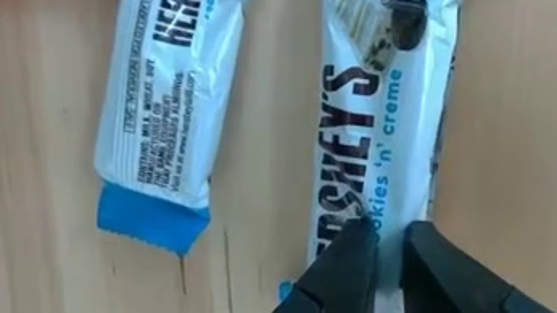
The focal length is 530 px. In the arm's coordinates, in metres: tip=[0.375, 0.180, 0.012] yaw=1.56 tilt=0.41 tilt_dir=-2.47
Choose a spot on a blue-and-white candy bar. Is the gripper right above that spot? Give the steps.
Blue-and-white candy bar: at (382, 116)
Going straight down, the gripper lands at: (408, 241)
Error right in the image ≈ -0.002 m
Error up in the image ≈ 0.027 m
Image right, in the arm's axes = (cos(yaw), sin(yaw)) = (cos(1.56), sin(1.56)) = (0.011, 1.000)
Image up, in the arm's axes = (-sin(yaw), cos(yaw)) = (-1.000, 0.011)
Move = error right · image right + error up · image up = -0.002 · (0.011, 1.000) + 0.027 · (-1.000, 0.011) = (-0.027, -0.002) m
Target = tip + move = (0.375, 0.180) + (-0.027, -0.002) = (0.348, 0.178) m
Distance to move = √((-0.027)² + (-0.002)²) = 0.027 m
Lined up (within 0.02 m)? 0.027 ≥ 0.02, so no
